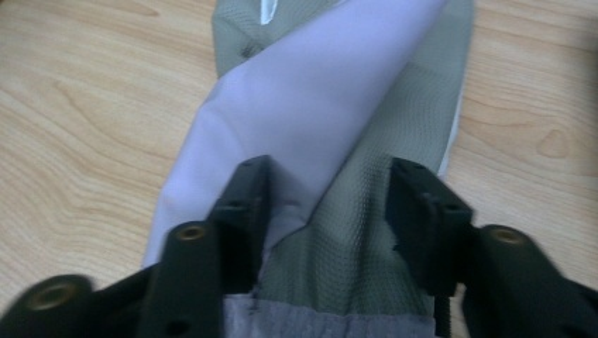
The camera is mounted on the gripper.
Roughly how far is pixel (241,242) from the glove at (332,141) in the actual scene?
42 millimeters.
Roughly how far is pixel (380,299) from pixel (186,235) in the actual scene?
60 millimeters.
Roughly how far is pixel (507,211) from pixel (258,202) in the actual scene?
103 millimeters.
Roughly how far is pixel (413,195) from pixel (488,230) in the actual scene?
18 millimeters.
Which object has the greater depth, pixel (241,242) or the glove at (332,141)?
The glove at (332,141).
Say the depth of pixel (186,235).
66 millimeters.
